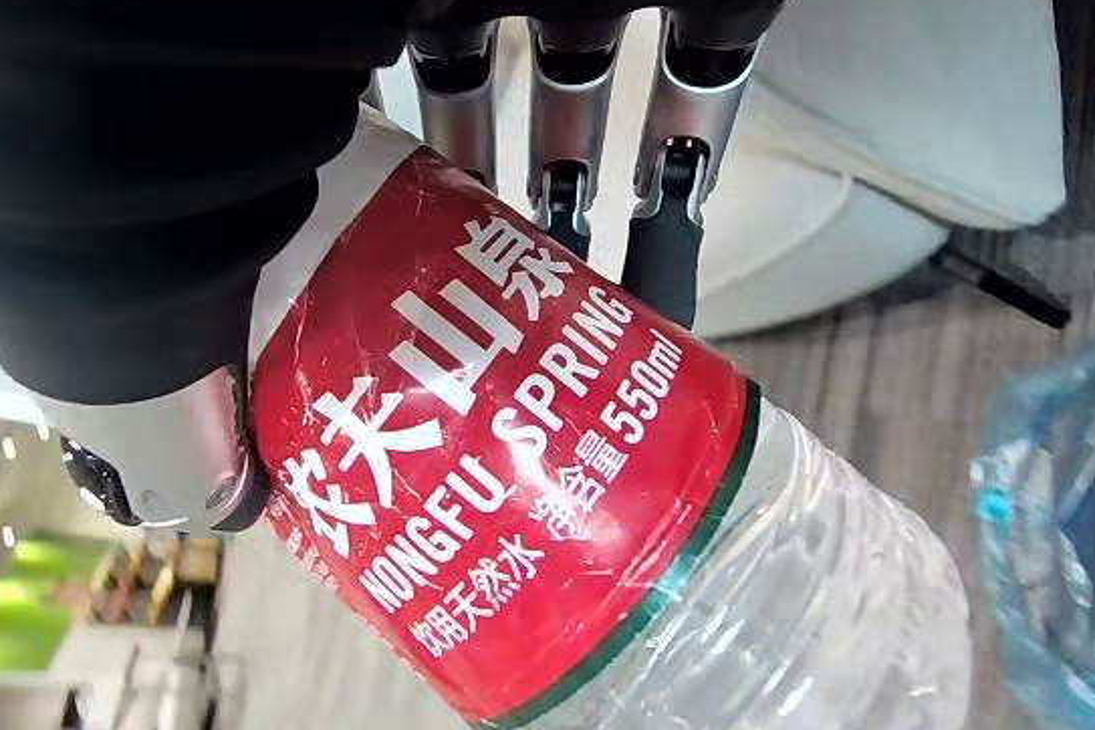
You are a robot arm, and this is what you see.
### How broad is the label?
2.6in

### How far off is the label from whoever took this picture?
3.2in

